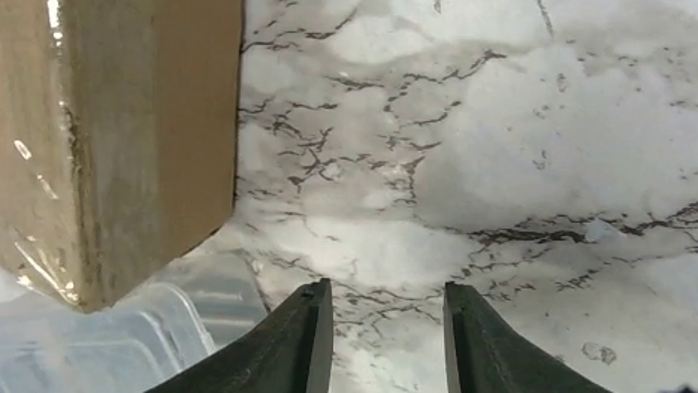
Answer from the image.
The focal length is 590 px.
1. Does the direction the gripper faces take it within 37 millimetres of the box near <84, 26>? (yes/no)
no
2. How far must you still advance to be level with the box near <84, 26>? Roughly is fine.
29 millimetres ahead.
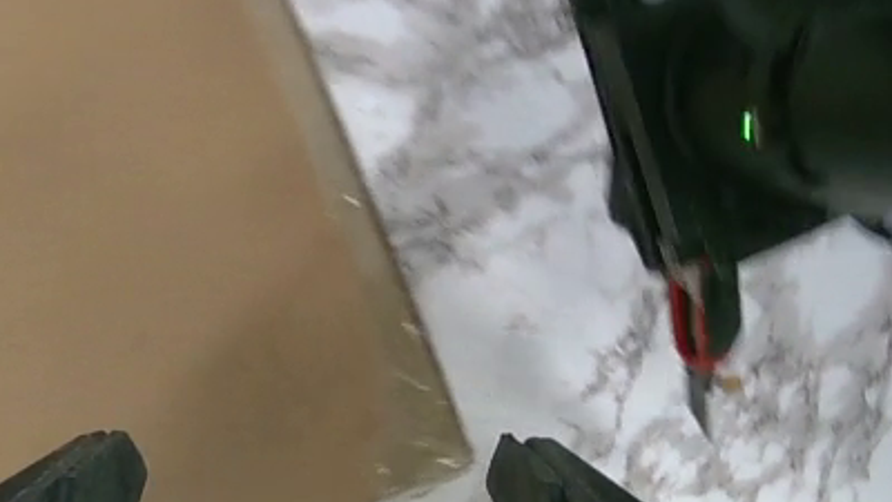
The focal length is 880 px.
3. How far must you still advance to be level with the box near <128, 235>? Roughly is fine.
153 millimetres ahead.
